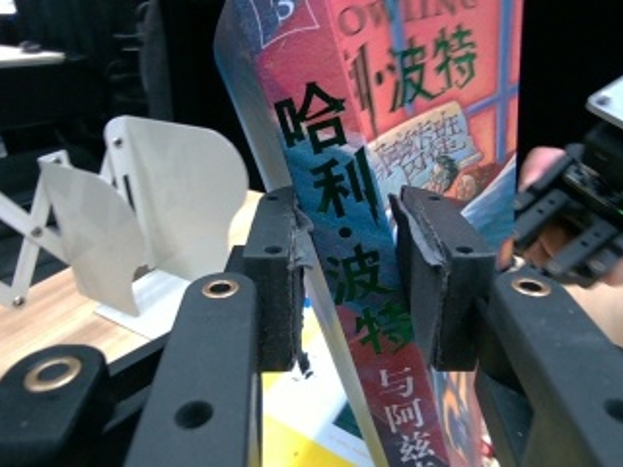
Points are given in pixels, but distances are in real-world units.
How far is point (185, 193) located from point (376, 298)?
0.32 metres

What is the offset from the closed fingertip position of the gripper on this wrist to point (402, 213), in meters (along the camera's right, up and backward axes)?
(0.010, 0.012, 0.008)

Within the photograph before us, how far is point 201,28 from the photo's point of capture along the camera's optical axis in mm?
1315

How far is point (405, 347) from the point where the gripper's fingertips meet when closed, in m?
0.03

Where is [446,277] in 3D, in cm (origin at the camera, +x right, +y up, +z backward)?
(2.6, -0.8, -8.0)

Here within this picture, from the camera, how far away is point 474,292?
0.268ft

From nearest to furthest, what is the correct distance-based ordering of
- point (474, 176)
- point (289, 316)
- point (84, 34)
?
point (289, 316)
point (474, 176)
point (84, 34)

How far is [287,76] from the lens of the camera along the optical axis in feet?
0.31

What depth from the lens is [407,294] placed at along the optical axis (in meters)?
0.11

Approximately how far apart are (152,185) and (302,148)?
353 millimetres

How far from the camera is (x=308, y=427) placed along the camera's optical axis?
24.9cm

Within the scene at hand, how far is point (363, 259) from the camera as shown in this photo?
0.348 ft

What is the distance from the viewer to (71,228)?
356 mm

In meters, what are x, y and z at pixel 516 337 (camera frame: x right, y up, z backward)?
(0.032, -0.016, -0.065)

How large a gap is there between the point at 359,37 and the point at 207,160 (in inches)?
11.40

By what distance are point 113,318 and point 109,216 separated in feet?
0.40

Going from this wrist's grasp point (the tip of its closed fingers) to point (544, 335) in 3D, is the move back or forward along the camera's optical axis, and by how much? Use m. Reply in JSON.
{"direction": "back", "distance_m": 0.050}

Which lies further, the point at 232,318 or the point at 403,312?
the point at 403,312

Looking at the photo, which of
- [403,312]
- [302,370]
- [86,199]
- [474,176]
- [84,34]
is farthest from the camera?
[84,34]

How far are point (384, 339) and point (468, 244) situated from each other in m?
0.04

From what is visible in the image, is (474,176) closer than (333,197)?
No

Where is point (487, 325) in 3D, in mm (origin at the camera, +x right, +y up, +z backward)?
(32, -17, -76)

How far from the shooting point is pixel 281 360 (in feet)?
0.29

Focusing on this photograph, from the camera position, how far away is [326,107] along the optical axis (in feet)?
0.31

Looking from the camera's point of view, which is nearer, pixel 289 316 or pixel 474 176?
pixel 289 316

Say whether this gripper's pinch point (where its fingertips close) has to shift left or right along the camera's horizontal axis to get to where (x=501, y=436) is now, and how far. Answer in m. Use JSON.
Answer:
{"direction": "right", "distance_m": 0.018}
